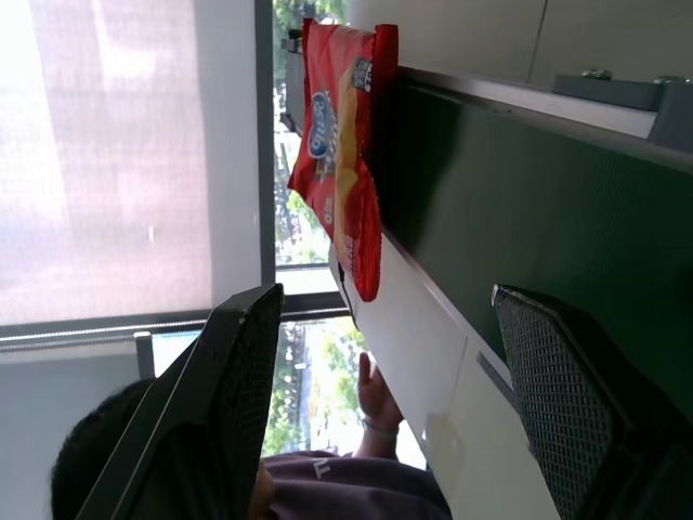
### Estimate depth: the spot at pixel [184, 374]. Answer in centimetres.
6.5cm.

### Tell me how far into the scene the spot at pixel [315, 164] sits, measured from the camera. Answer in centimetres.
32.9cm.

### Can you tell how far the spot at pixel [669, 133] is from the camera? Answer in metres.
0.086m.

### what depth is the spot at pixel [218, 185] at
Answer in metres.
0.866m.

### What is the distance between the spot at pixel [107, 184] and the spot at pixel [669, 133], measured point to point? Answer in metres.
0.915m.

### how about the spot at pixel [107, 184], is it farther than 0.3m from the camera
Yes.

